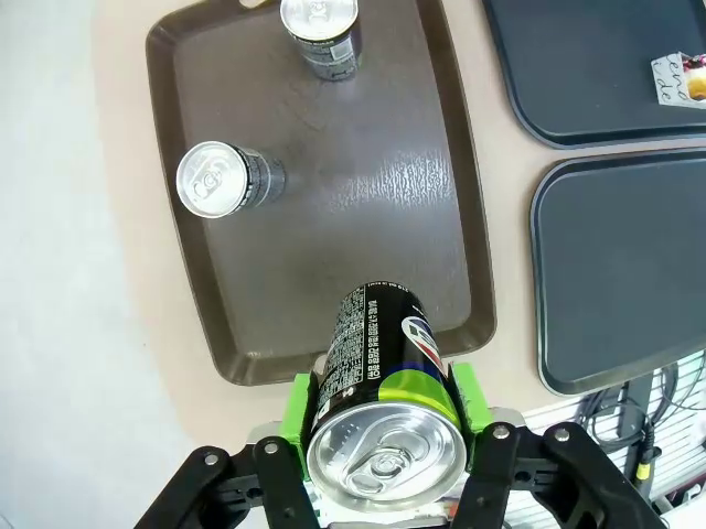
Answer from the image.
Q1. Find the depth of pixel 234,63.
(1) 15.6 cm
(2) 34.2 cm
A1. (2) 34.2 cm

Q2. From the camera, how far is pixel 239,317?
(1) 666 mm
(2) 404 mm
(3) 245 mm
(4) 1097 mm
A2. (2) 404 mm

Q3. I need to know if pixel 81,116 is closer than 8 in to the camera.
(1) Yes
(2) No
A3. (2) No

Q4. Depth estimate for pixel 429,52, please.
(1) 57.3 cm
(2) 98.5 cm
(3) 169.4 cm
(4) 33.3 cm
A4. (4) 33.3 cm

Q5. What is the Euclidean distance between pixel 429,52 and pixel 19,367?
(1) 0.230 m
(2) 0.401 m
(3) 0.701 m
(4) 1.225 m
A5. (3) 0.701 m

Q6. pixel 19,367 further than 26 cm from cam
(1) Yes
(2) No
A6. (1) Yes

